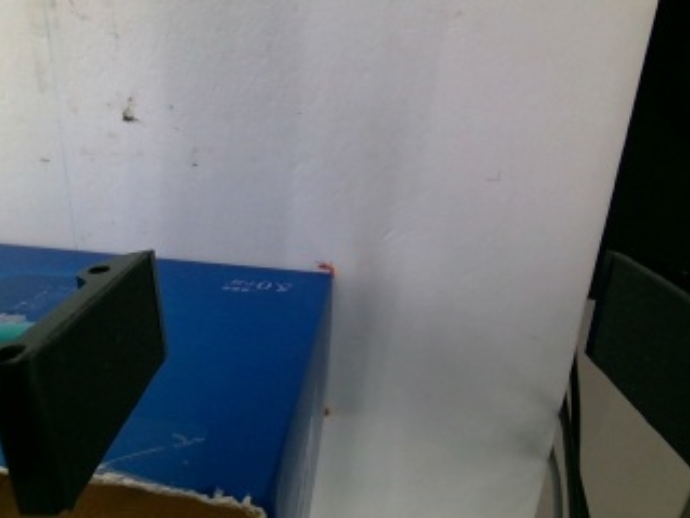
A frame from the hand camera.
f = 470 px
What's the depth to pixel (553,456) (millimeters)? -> 280
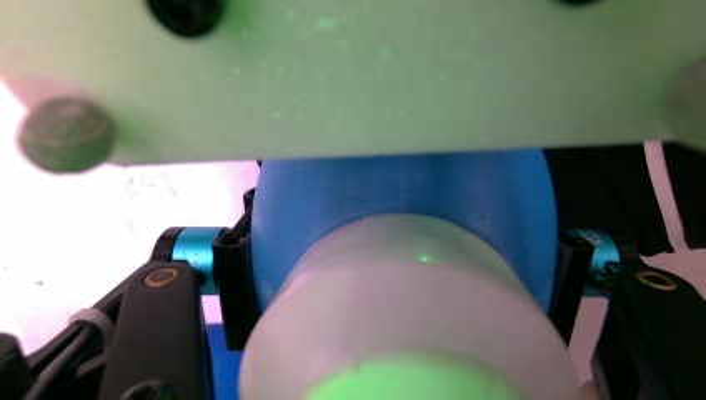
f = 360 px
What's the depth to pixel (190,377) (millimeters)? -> 59
